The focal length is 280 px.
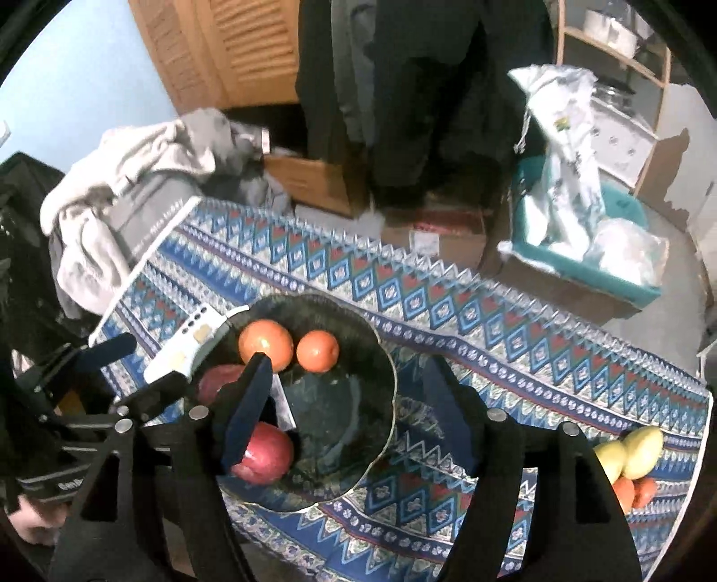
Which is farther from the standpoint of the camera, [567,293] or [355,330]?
[567,293]

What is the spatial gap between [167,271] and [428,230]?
1.964 feet

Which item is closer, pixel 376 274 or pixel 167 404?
pixel 167 404

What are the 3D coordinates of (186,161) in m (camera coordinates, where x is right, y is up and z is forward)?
(-0.343, 0.273, 0.472)

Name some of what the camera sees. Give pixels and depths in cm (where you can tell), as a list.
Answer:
- bowl (386, 358): 25.3 cm
- loose fruits (634, 461)

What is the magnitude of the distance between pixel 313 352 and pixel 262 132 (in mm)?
846

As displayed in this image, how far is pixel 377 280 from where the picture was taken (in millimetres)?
348

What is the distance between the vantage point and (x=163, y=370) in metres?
0.327

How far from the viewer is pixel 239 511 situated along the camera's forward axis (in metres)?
0.214

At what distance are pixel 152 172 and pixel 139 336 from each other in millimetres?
322

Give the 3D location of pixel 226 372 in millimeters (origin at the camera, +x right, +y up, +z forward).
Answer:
(-132, -90, 274)

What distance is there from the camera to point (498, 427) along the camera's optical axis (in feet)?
0.221

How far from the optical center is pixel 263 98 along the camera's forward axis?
61.1cm

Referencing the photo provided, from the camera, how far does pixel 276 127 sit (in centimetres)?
85.2

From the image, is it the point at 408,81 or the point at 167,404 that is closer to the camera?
the point at 167,404

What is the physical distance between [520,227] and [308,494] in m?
0.485

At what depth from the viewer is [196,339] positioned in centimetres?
35.2

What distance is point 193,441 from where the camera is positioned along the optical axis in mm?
62
